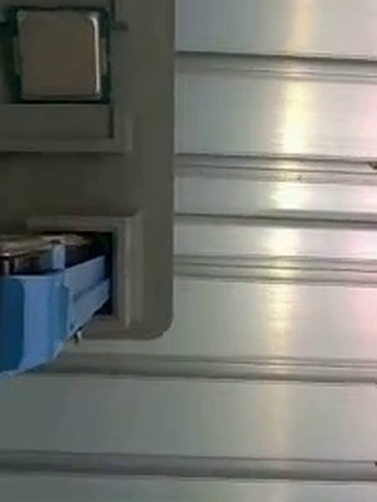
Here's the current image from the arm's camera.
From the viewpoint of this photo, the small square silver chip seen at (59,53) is 0.28m away.
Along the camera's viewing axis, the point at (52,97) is 0.28m out.
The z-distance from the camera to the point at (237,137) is 0.29m.
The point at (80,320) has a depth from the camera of 0.19m.
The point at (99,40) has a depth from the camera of 0.28m.
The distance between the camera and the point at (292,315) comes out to 0.30m.
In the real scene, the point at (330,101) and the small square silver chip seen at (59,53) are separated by 0.11m, point to point.
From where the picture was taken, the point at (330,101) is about 0.30m away.
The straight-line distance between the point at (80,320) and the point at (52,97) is 0.12m.
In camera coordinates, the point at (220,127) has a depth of 0.29m.
